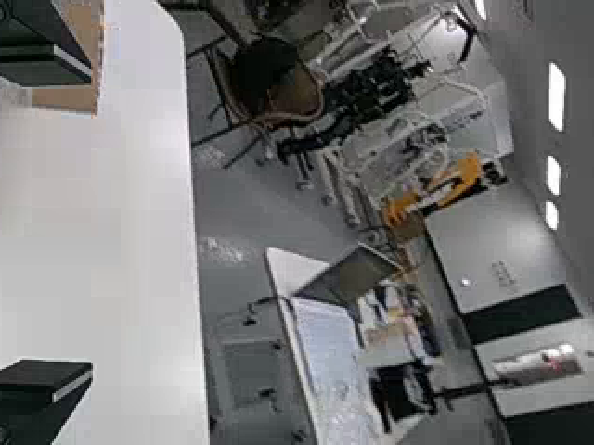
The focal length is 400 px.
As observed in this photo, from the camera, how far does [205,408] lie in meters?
0.49

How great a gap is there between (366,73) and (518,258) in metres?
7.68

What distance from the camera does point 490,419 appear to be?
313.04 inches

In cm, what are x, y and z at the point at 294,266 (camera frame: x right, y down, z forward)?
(-0.9, 12.5, 116.0)

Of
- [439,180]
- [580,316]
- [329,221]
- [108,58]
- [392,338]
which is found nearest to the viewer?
[108,58]

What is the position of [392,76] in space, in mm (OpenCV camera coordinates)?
(694, -1064, 2951)

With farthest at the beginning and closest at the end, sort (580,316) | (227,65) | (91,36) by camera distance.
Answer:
(580,316), (227,65), (91,36)

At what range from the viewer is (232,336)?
1.94 m

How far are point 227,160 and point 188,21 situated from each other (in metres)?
1.13

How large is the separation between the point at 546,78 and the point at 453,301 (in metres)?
5.67

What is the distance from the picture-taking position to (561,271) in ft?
28.03

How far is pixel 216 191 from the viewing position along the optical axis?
2.44 meters

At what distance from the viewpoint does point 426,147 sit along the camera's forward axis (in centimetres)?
396.3

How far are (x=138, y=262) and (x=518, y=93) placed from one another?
7.21 m

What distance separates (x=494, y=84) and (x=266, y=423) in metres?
6.23

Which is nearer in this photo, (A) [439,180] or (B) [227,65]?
(B) [227,65]

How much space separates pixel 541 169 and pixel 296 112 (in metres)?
6.84

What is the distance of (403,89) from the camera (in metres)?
3.07

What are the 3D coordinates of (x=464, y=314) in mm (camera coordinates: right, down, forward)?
(3783, 2077, 9216)

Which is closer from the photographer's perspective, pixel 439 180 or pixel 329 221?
pixel 329 221

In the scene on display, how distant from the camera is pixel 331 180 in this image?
4.34 meters

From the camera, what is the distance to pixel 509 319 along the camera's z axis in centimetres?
878.9

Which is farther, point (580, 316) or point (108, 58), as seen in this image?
point (580, 316)
